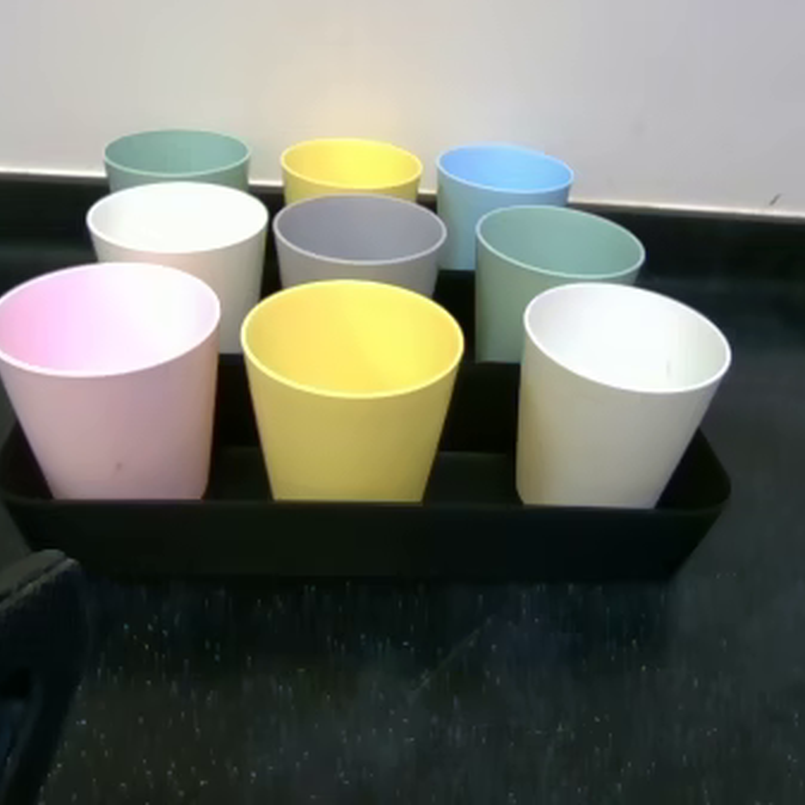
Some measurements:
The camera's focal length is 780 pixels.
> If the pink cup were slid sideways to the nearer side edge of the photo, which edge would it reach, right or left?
left
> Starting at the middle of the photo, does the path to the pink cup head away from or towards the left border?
towards
